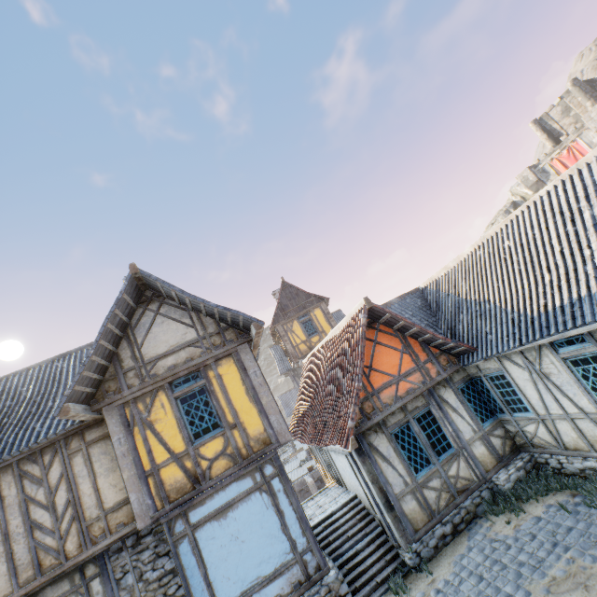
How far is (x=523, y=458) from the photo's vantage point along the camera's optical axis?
28.0 ft

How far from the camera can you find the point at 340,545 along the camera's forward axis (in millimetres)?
8266

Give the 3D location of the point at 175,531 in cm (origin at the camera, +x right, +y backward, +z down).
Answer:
(-286, -696, 542)

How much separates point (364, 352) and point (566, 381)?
4676 mm

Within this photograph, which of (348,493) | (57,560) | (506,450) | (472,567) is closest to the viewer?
(472,567)

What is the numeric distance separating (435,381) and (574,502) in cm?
370

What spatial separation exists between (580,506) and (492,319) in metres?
4.45

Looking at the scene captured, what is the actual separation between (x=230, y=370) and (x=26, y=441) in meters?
5.24

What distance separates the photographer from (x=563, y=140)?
31.1 metres

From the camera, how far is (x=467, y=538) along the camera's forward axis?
7363 mm

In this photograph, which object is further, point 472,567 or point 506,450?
point 506,450

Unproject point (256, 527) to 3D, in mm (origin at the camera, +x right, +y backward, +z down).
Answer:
(-1010, -7262, 5571)

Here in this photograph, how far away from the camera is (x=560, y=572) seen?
5.43 m

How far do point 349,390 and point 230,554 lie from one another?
4.70 meters

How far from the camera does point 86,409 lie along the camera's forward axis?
7.36 meters

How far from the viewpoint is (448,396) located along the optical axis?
9.20 m

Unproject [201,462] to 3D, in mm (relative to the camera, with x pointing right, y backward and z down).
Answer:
(-2496, -7645, 4193)

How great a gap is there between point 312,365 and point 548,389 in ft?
27.7

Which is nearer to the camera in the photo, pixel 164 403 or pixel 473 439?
pixel 164 403

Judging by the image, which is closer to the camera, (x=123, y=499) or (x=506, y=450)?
(x=123, y=499)

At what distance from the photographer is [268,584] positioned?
6.88 meters

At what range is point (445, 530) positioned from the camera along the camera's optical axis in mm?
7641

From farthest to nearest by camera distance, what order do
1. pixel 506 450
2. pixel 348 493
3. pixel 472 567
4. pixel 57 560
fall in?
pixel 348 493 → pixel 506 450 → pixel 57 560 → pixel 472 567
